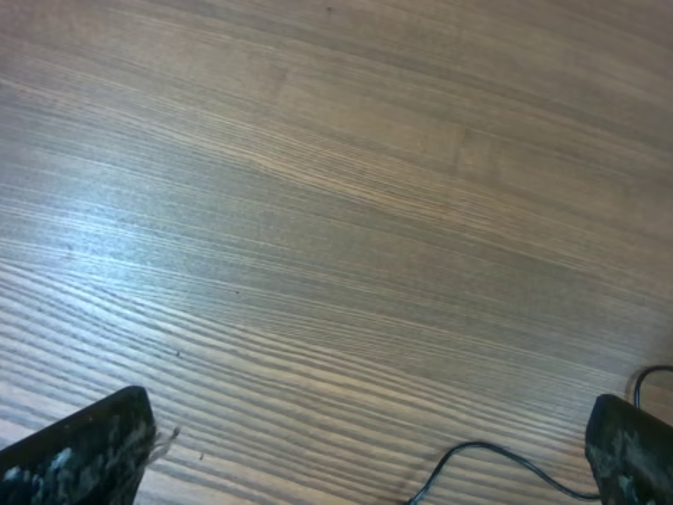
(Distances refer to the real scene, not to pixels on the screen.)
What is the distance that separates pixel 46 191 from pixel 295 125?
0.616 ft

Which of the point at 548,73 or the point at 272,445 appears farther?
the point at 548,73

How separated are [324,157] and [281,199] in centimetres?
5.2

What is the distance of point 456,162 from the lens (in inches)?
15.34

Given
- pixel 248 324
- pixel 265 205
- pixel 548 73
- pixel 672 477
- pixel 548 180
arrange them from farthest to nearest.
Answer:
1. pixel 548 73
2. pixel 548 180
3. pixel 265 205
4. pixel 248 324
5. pixel 672 477

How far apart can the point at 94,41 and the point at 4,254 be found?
0.184 meters

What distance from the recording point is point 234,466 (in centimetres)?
30.4

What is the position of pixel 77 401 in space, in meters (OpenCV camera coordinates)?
(-0.166, 0.096, 0.306)

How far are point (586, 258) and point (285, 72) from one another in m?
0.307

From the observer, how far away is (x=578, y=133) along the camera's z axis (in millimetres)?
414

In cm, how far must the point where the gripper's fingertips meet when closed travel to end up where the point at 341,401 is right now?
23.8

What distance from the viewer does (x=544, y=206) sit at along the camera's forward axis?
387mm

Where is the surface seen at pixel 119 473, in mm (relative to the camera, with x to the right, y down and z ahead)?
(-40, 41, 87)

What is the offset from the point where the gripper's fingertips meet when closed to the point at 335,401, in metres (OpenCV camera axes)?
(-0.007, 0.071, 0.227)

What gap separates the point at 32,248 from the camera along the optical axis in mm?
331

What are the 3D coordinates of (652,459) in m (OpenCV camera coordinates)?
(0.053, 0.034, 0.070)

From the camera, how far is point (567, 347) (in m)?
0.351

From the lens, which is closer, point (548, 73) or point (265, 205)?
point (265, 205)

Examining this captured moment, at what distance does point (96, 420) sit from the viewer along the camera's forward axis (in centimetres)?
8.0

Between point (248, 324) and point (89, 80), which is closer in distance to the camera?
point (248, 324)

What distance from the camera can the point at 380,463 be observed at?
1.026 ft

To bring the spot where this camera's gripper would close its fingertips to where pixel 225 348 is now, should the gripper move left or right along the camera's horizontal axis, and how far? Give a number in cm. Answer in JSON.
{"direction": "left", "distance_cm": 8.4}

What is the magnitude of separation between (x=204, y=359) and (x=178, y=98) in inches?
8.19

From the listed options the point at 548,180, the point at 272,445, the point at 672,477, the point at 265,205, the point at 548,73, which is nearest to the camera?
the point at 672,477

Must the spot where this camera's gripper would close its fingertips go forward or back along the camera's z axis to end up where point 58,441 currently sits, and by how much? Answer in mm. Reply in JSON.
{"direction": "back", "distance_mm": 23}

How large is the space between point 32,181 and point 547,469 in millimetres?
430

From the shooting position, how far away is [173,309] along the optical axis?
0.329 m
